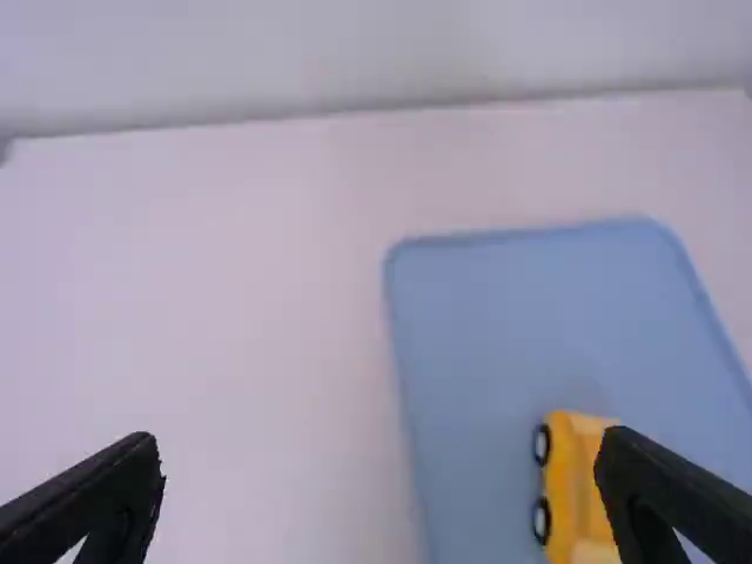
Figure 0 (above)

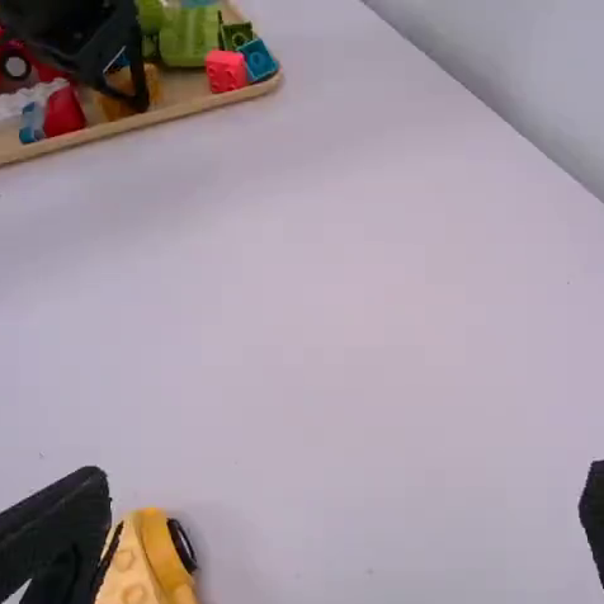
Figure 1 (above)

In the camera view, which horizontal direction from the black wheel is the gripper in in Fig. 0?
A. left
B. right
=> A
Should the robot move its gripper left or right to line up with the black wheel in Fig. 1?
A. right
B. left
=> B
